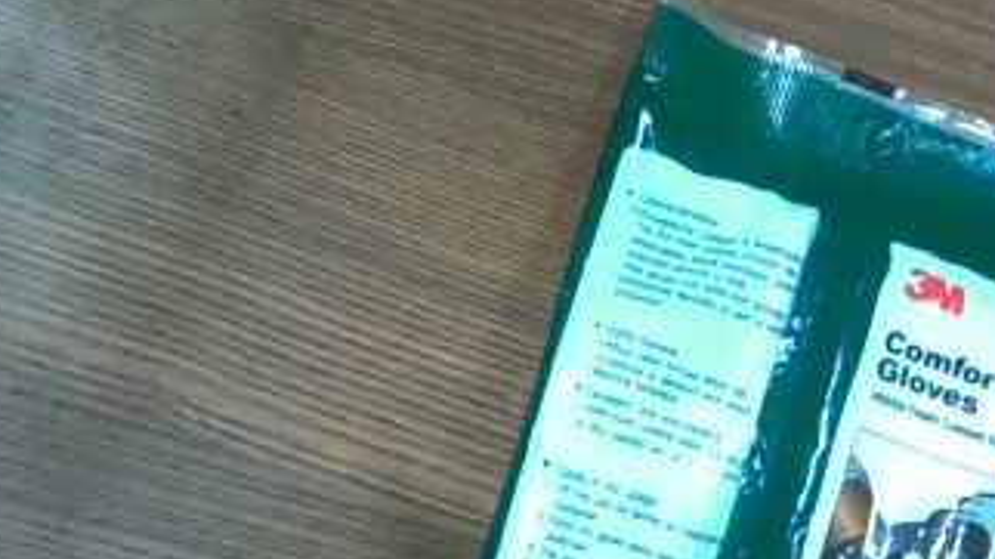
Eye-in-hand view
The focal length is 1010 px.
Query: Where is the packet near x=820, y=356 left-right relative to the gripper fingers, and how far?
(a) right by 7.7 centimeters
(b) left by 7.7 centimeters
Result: a
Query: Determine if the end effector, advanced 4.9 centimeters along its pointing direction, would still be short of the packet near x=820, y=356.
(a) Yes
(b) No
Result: a
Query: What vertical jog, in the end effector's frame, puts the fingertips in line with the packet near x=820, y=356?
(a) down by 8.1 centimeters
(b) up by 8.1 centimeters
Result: a
